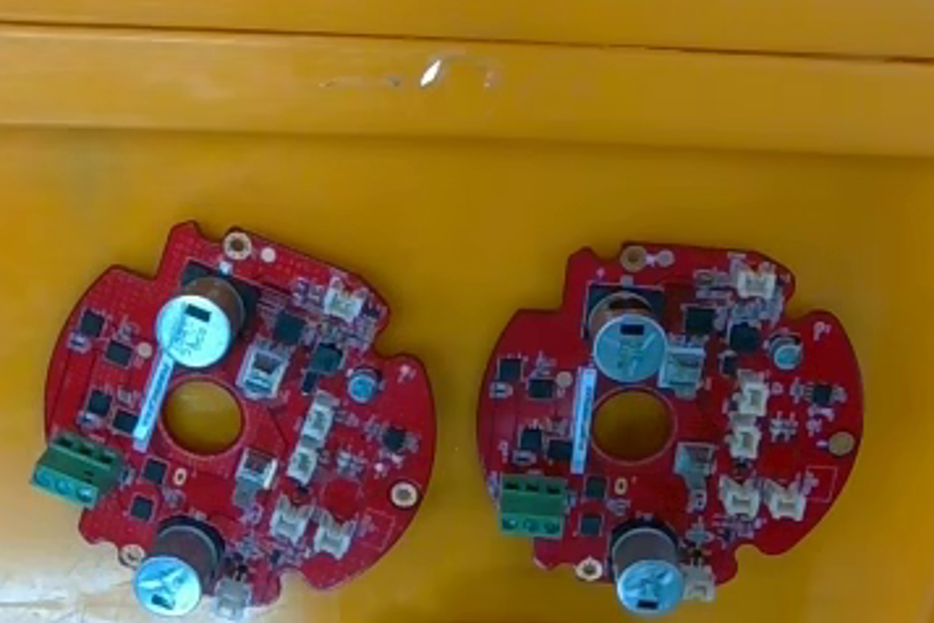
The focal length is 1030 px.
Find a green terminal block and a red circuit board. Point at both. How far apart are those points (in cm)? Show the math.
Green terminal block: pixel (71, 469), depth ≈ 23.2 cm
Red circuit board: pixel (372, 469), depth ≈ 23.9 cm
Difference across the image ≈ 6.8 cm
Depth difference = 23.9 - 23.2 = 0.7 cm
Distance = √(difference across the image² + depth difference²) = √(6.8² + 0.7²) = 6.8 cm
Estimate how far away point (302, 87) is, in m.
0.157
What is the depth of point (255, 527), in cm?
24.6
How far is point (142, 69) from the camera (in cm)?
15.4
